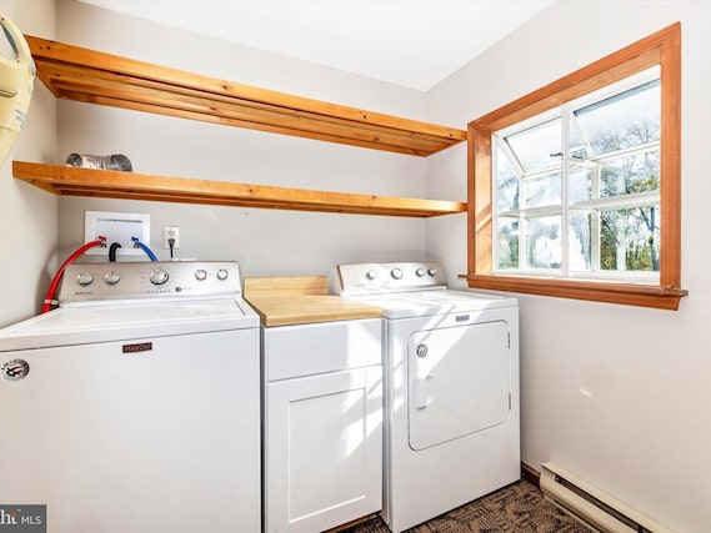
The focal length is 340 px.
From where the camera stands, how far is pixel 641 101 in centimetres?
151

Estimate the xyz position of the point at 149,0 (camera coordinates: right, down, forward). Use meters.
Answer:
(-1.02, -1.32, 1.70)

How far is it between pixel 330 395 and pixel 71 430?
0.83 m

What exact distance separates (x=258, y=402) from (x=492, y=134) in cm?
205

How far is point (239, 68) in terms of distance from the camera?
2045 mm

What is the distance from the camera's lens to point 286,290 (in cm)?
208

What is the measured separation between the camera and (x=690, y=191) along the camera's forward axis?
3.91ft

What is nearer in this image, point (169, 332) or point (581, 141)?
point (169, 332)

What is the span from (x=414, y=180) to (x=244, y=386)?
1.95m

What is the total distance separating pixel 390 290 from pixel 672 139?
1.44m

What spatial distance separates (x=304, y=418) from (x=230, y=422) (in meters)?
0.27

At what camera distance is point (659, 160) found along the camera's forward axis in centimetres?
140

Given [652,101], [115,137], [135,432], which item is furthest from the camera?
[115,137]

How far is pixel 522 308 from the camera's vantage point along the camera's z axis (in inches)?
73.1

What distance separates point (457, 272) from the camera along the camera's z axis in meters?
2.30

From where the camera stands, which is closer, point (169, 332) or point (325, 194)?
point (169, 332)

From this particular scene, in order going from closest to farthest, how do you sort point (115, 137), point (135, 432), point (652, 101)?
1. point (135, 432)
2. point (652, 101)
3. point (115, 137)

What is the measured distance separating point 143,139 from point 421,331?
1.77 meters

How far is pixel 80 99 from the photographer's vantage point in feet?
5.56

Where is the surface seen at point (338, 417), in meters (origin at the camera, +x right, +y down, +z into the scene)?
(-0.07, 0.62, 1.39)

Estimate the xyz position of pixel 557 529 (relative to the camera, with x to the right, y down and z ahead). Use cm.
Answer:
(88, 114, 145)

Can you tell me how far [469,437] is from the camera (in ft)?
5.33

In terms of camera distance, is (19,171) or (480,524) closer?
(19,171)
